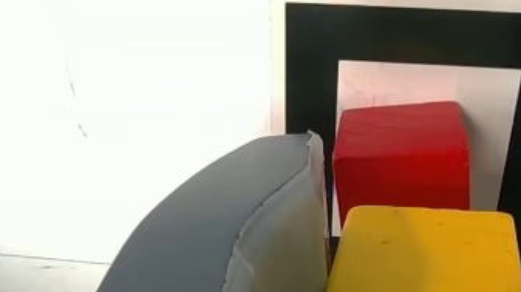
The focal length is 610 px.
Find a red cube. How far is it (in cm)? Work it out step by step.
Pixel: (404, 155)
Edge pixels: (334, 167), (471, 152)
Span in the image = √((471 − 334)² + (167 − 152)²) = 138 px
Real span ≈ 4.0 cm
Distance from the camera = focal length × real span ÷ span in the image = 610 × 4.0 ÷ 138 = 17.7 cm
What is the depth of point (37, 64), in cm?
21.3
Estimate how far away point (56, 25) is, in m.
0.205
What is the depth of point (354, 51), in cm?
20.0
